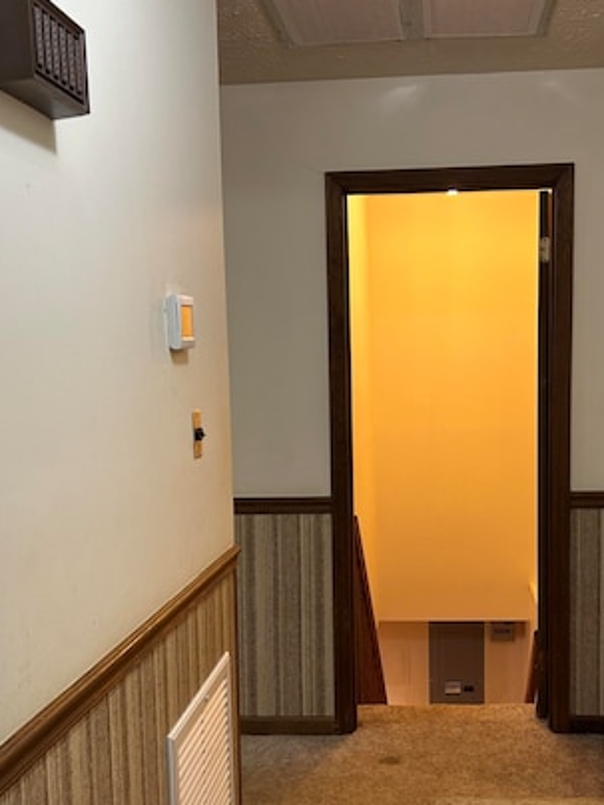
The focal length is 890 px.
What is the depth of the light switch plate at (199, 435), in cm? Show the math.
Edge pixels: (198, 410), (199, 459)
True size ≈ 11.1 cm
Size in pixels = sqrt((199 - 198)^2 + (459 - 410)^2) = 49 px
Distance = focal length * true size / size in pixels = 890 * 11.1 / 49 = 201.6 cm
